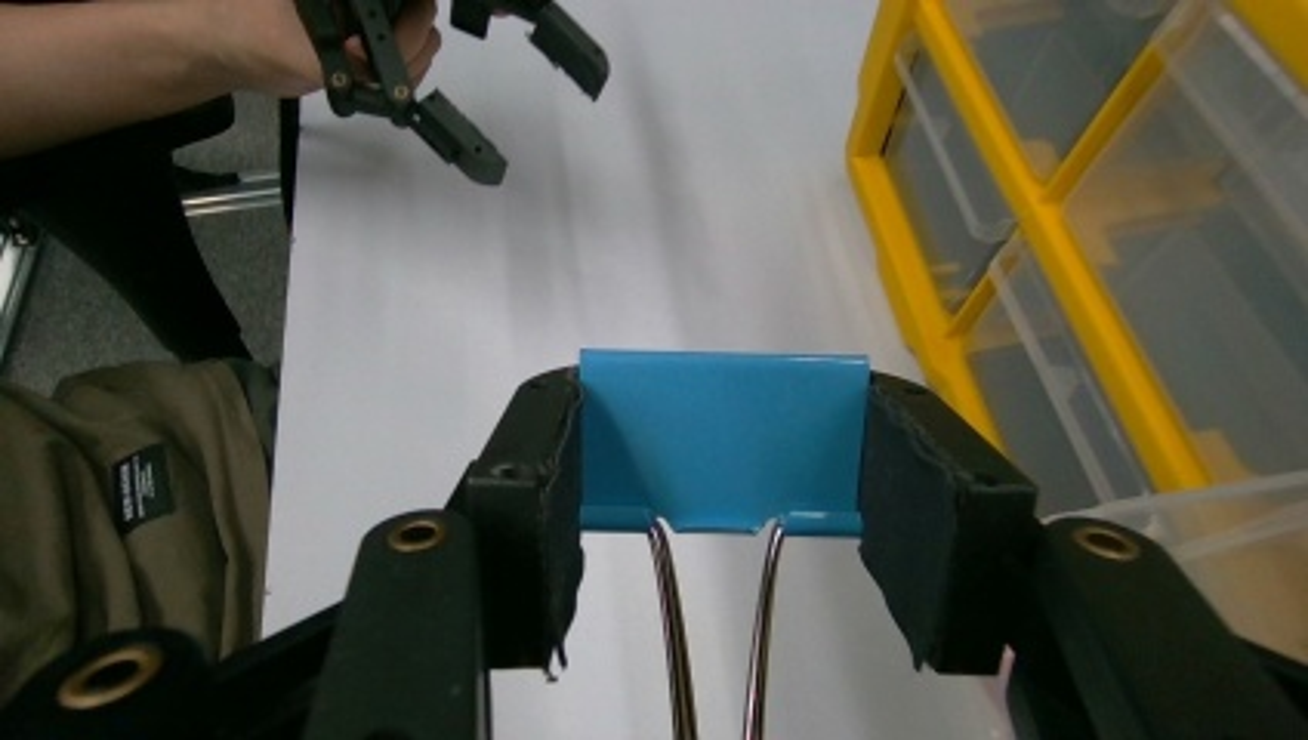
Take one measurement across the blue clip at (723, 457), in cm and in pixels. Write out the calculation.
Physical size ≈ 2.3 cm
Edges: (722, 530), (725, 354)
Size in the image = √((725 - 722)² + (530 - 354)²) = 176 px
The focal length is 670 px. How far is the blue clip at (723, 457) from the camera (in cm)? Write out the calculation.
Depth = focal length × physical size / size in the image = 670 × 2.3 / 176 = 8.8 cm
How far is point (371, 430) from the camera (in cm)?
33.1
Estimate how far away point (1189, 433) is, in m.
0.194
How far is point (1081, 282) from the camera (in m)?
0.226
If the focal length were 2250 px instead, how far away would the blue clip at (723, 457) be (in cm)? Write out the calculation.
Depth = focal length × physical size / size in the image = 2250 × 2.3 / 176 = 29.4 cm
